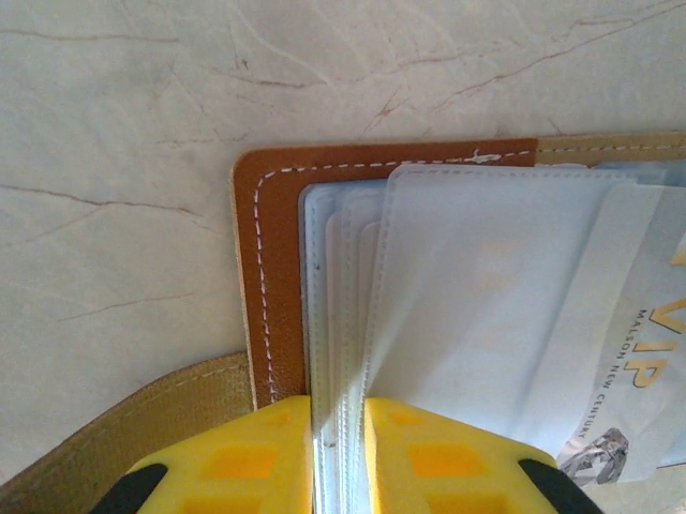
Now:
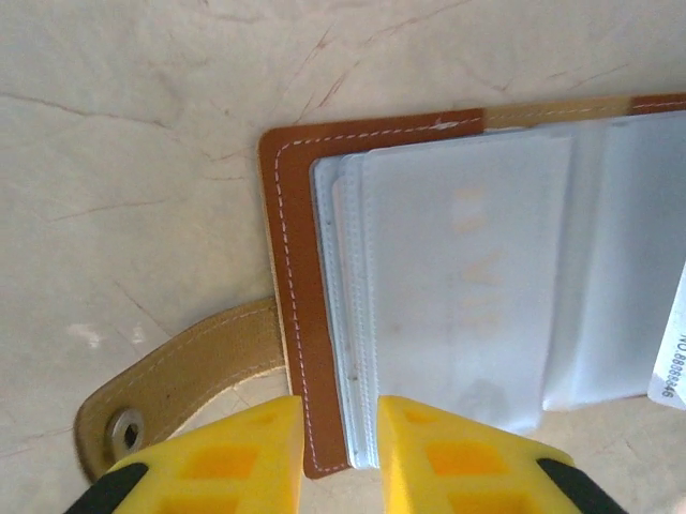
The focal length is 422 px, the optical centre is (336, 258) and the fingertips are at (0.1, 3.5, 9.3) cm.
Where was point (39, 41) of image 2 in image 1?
[43, 123]
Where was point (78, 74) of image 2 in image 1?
[90, 159]
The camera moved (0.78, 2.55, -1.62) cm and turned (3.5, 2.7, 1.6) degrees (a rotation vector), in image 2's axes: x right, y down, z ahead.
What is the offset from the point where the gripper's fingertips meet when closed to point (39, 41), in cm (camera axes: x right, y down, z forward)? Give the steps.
In image 1: (43, 123)
Lens distortion: small
Corrected for the turn = (43, 123) rotated by (-3.5, -2.7, -1.6) degrees = (15, 155)
Disparity in y = 155 − 41 = 114 px
Pixels from centre = 155 − 258 = -103 px
Depth = (focal length × move down − pixels from centre × move ahead) / disparity = (422 × 2.55 − (-103) × (-1.62)) / 114 = (1076.1 − 166.86) / 114 = 909.24 / 114 = 8.0 cm
Right of the camera = (x − centre x) × depth / focal length = (39 − 336) × 8.0 / 422 = -5.6 cm
Down from the camera = (y − centre y) × depth / focal length = (41 − 258) × 8.0 / 422 = -4.1 cm
Offset = (right, down, depth) − fingertips = (-5.6, -4.1, 8.0) − (0.1, 3.5, 9.3) = (-5.7, -7.6, -1.3) cm
Would the fingertips close on that exact spot? no
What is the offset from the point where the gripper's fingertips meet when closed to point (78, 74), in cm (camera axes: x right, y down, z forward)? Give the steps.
In image 1: (90, 159)
Lens distortion: small
Corrected for the turn = (90, 159) rotated by (-3.5, -2.7, -1.6) degrees = (63, 191)
Disparity in y = 191 − 74 = 117 px
Pixels from centre = 191 − 258 = -67 px
Depth = (focal length × move down − pixels from centre × move ahead) / disparity = (422 × 2.55 − (-67) × (-1.62)) / 117 = (1076.1 − 108.54) / 117 = 967.56 / 117 = 8.3 cm
Right of the camera = (x − centre x) × depth / focal length = (78 − 336) × 8.3 / 422 = -5.1 cm
Down from the camera = (y − centre y) × depth / focal length = (74 − 258) × 8.3 / 422 = -3.6 cm
Offset = (right, down, depth) − fingertips = (-5.1, -3.6, 8.3) − (0.1, 3.5, 9.3) = (-5.2, -7.1, -1.0) cm
Would the fingertips close on that exact spot? no
